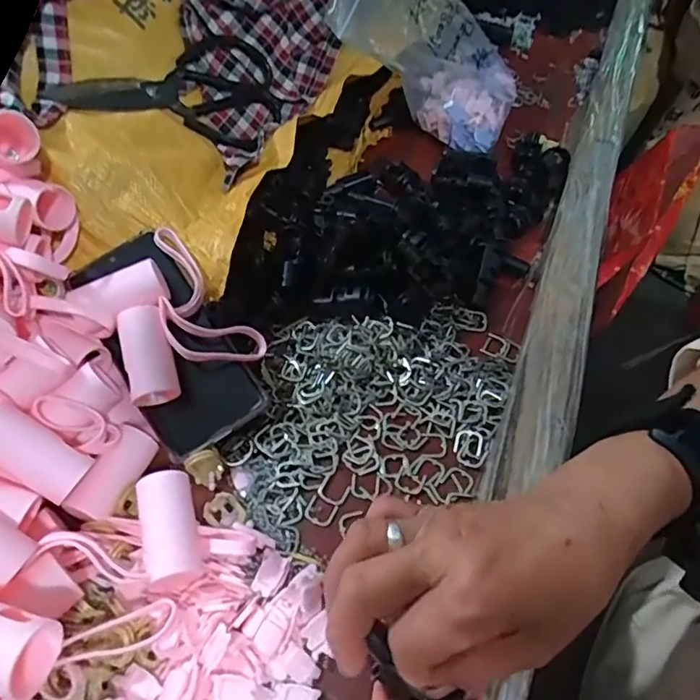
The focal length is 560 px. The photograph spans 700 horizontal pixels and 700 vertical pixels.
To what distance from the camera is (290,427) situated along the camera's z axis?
395 millimetres

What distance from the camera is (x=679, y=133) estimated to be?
652mm

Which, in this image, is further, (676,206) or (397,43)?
(676,206)

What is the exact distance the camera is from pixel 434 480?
0.374 metres

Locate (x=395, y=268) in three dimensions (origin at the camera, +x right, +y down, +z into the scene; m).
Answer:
(0.036, -0.064, 0.434)

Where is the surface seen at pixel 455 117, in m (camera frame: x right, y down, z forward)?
(0.106, -0.233, 0.557)

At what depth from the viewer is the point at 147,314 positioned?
367 mm

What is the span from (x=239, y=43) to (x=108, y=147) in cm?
18.2

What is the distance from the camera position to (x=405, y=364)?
418mm

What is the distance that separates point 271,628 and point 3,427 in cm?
18.4

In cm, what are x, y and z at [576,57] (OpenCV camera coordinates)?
(27.3, -35.3, 67.0)

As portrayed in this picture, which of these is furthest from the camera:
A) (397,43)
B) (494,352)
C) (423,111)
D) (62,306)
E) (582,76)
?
(582,76)

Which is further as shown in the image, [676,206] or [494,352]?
[676,206]

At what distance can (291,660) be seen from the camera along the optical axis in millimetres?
304

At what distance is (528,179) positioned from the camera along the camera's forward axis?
1.699ft

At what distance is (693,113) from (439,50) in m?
0.746

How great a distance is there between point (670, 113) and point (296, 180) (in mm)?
870

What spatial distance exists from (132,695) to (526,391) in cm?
30.0

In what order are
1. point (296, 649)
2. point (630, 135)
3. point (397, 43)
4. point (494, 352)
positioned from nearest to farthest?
point (296, 649)
point (494, 352)
point (397, 43)
point (630, 135)

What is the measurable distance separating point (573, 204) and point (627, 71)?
0.800ft

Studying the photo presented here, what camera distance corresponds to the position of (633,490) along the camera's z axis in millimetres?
237

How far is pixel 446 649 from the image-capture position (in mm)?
206

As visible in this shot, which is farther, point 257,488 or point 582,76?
point 582,76
